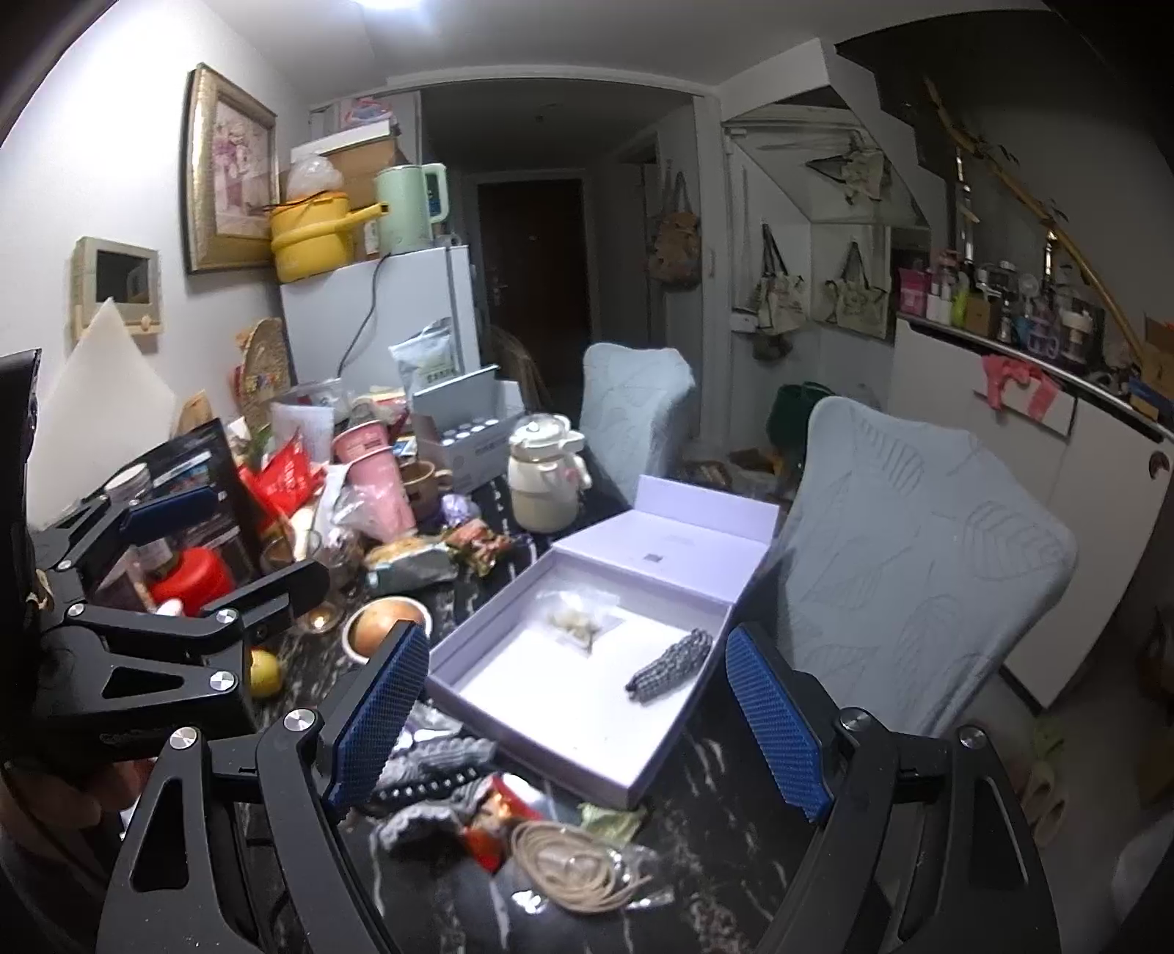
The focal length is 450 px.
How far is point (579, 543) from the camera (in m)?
0.543
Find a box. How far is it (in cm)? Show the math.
Position in the image: (462, 419)
Endpoints: (453, 378), (489, 480)
Apparent size = sqrt((489 - 453)^2 + (480 - 378)^2) = 108 px
Real size: about 19.6 cm
Distance = focal length * real size / apparent size = 450 * 19.6 / 108 = 81.7 cm
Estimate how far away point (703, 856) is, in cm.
25.3
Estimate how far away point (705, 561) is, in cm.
51.3
